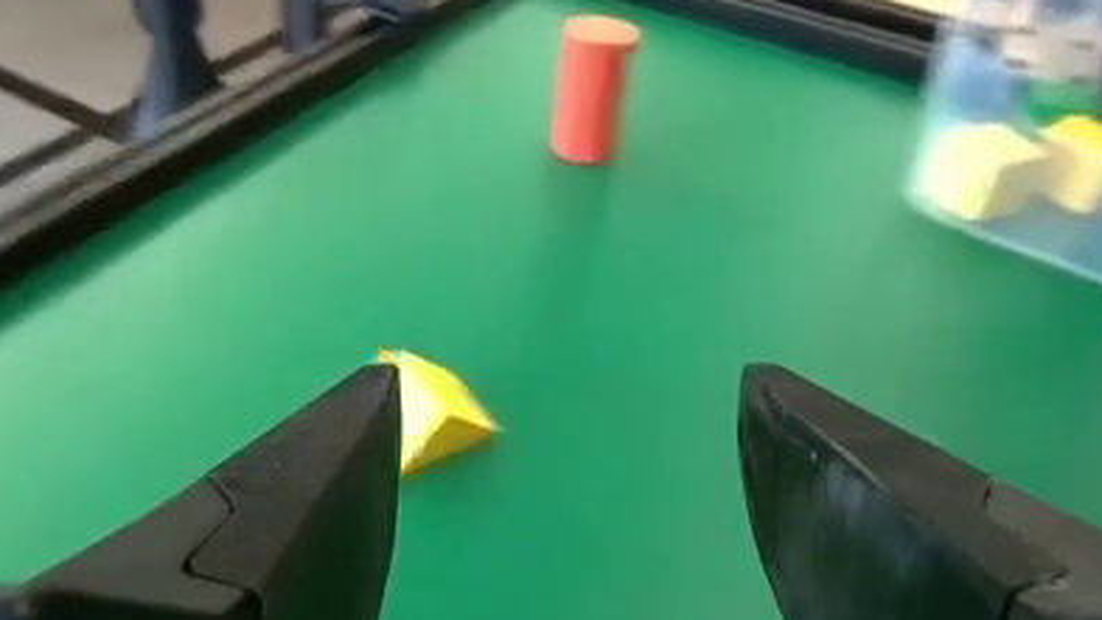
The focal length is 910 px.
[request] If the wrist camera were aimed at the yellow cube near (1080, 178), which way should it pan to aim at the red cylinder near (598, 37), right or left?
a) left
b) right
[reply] a
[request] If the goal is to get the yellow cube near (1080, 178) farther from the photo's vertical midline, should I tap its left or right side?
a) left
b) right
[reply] a
